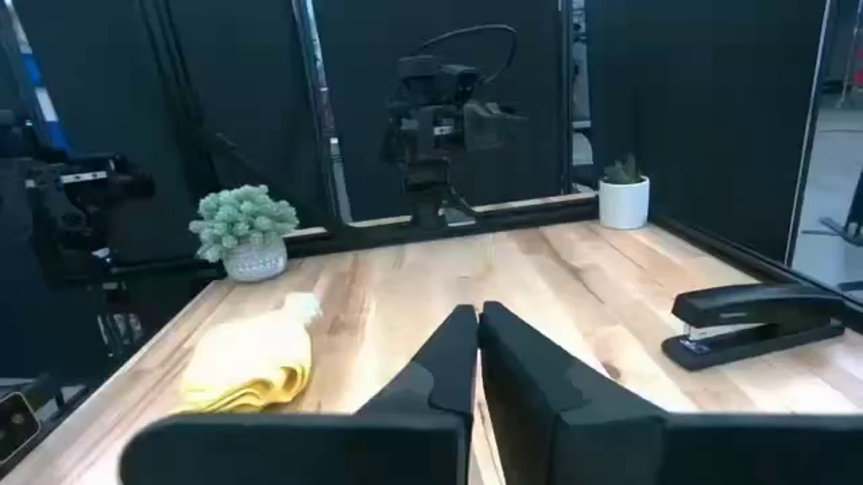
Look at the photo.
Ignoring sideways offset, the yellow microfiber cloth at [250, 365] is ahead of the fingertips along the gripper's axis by 226 millimeters.
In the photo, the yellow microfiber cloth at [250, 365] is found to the left of the gripper.
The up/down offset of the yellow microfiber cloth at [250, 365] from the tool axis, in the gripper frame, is 180 millimeters down.
